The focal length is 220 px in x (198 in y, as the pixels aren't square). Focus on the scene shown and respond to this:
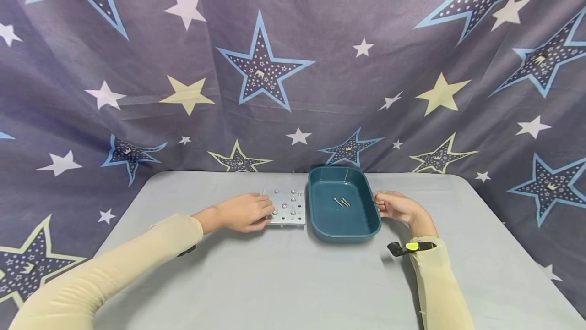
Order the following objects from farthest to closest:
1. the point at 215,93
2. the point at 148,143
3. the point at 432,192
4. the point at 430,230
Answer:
1. the point at 432,192
2. the point at 148,143
3. the point at 215,93
4. the point at 430,230

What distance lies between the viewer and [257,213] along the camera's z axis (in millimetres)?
476

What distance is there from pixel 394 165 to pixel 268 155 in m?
0.397

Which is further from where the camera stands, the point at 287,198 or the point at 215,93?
the point at 287,198

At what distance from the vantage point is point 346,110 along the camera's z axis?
501 millimetres

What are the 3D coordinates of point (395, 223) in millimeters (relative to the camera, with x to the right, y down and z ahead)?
(249, 172, 585)

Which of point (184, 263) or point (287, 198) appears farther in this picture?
point (287, 198)

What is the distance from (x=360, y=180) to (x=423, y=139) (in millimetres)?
210

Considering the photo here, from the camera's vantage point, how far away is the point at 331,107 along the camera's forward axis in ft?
1.625

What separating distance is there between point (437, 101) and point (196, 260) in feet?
2.308

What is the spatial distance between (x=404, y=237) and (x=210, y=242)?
0.478 meters

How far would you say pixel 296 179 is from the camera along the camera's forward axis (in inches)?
27.48

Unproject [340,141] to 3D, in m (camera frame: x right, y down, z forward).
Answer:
(0.109, -0.071, 0.603)

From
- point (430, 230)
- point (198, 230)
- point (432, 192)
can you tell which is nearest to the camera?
point (198, 230)

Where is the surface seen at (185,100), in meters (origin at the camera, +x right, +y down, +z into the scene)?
(-0.265, -0.165, 0.515)

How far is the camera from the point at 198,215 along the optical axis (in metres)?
0.441

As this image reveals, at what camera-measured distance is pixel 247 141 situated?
0.594 metres

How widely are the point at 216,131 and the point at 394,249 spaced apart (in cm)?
54.1

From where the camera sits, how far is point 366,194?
65.1 cm

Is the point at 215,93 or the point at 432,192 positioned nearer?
the point at 215,93

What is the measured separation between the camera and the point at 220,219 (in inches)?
17.77

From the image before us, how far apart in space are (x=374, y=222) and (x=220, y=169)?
48.4cm

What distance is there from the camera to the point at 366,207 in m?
0.615
